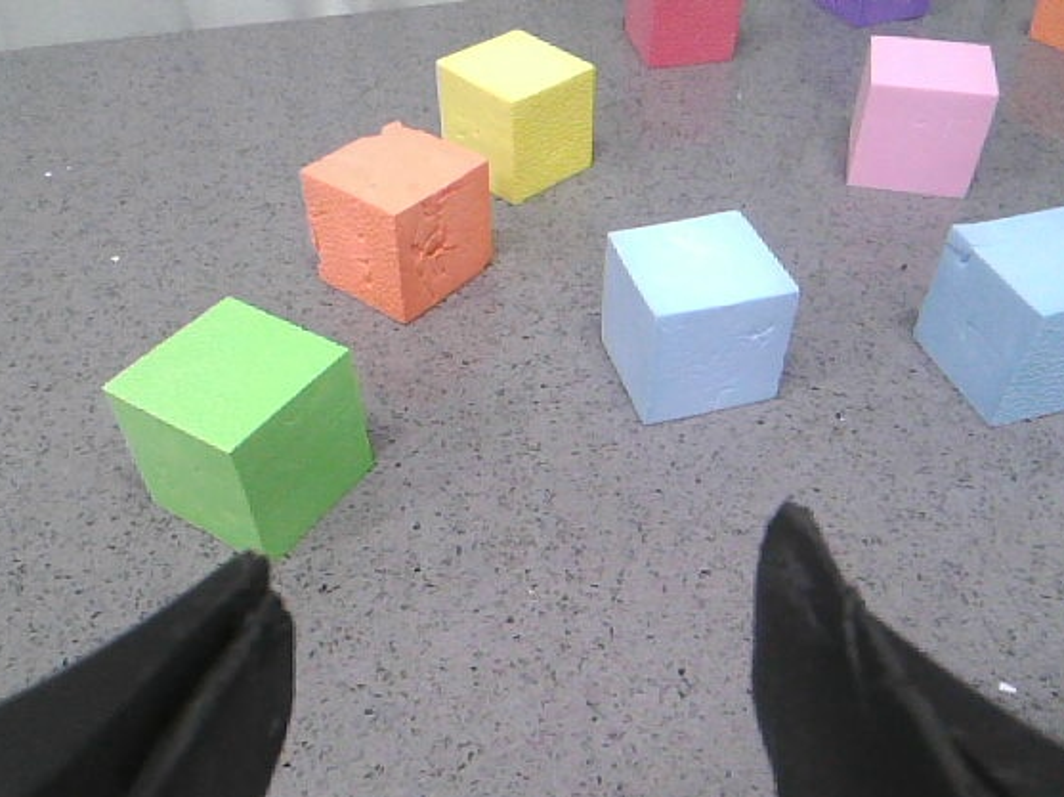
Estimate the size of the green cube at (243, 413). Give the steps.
Physical span ≈ 8.4 cm
Endpoints: (183, 329), (318, 519)
Span in pixels = √((318 − 183)² + (519 − 329)²) = 233 px
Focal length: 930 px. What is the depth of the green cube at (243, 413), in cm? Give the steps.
Distance from the camera = focal length × physical span ÷ span in pixels = 930 × 8.4 ÷ 233 = 33.5 cm
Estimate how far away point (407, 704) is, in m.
0.303
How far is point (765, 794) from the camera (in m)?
0.281
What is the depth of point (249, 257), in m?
0.477
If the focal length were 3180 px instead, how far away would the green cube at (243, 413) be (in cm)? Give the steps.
Distance from the camera = focal length × physical span ÷ span in pixels = 3180 × 8.4 ÷ 233 = 114.6 cm
